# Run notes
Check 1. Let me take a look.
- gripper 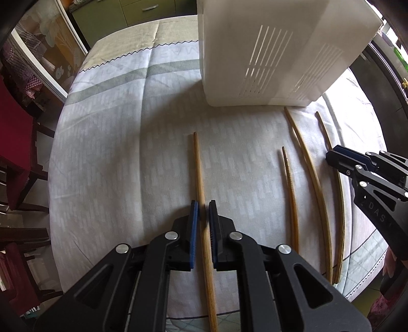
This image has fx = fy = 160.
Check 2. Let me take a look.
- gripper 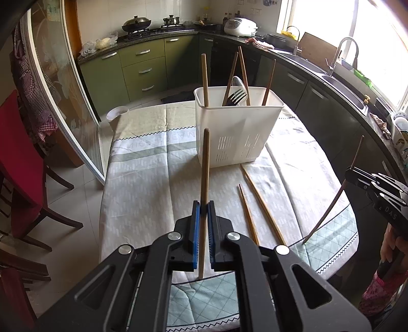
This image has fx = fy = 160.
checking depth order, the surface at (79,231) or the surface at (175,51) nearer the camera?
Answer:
I'd say the surface at (79,231).
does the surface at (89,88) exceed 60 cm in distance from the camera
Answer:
Yes
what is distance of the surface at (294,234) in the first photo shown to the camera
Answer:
Around 12.1 cm.
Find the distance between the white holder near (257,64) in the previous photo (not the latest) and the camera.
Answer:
The white holder near (257,64) in the previous photo (not the latest) sits about 9.2 cm away.
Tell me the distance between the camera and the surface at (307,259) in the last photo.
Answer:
I'd say 22.3 cm.
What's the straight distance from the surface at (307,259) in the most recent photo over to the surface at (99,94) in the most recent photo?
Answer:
Close to 190.2 cm.
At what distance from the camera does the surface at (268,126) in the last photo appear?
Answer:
Depth: 25.6 cm.
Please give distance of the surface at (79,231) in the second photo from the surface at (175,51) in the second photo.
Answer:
About 189.9 cm apart.
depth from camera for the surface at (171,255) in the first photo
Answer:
6.9 cm or so.
